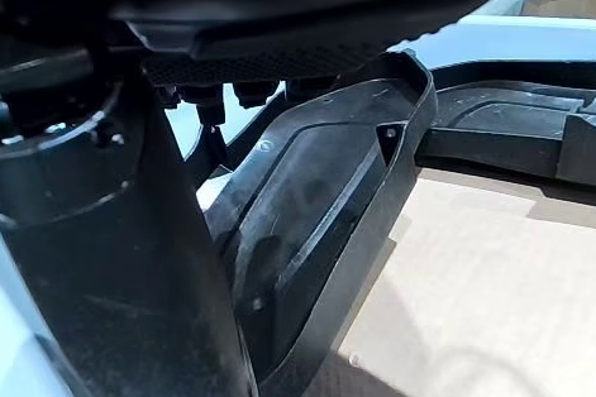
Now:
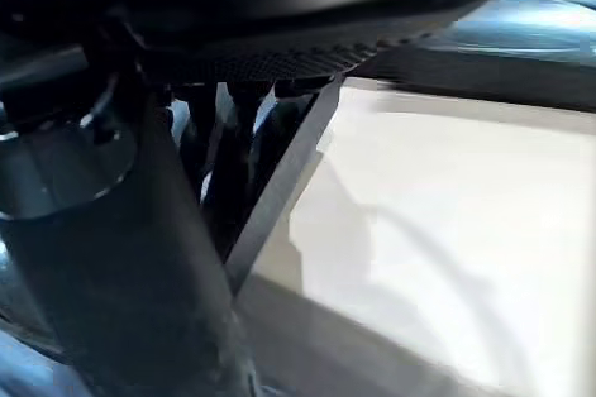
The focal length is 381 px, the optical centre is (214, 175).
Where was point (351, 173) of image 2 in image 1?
[498, 287]
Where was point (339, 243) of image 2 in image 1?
[494, 367]
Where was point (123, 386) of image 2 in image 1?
on the gripper
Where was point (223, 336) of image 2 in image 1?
on the gripper
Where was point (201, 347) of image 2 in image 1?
on the gripper
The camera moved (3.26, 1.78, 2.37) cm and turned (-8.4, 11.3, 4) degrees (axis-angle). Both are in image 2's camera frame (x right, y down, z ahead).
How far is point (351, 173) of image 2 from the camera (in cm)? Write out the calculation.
Same point in image 1: (498, 287)
Lens distortion: small
With the camera's turn undone = (498, 287) rotated by (8.4, -11.3, -4) degrees = (394, 205)
Shift in x = 394 - 351 = 43 px
Pixels from centre = 394 - 214 = 180 px
Depth = (focal length × move right - pixels from centre × move ahead) / shift = (381 × 3.26 - 180 × 2.37) / 43 = (1242.06 - 426.6) / 43 = 815.46 / 43 = 19.0 cm
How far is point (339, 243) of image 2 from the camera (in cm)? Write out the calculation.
Same point in image 1: (494, 367)
Lens distortion: small
With the camera's turn undone = (494, 367) rotated by (8.4, -11.3, -4) degrees = (389, 271)
Shift in x = 389 - 339 = 50 px
Pixels from centre = 389 - 214 = 175 px
Depth = (focal length × move right - pixels from centre × move ahead) / shift = (381 × 3.26 - 175 × 2.37) / 50 = (1242.06 - 414.75) / 50 = 827.31 / 50 = 16.5 cm
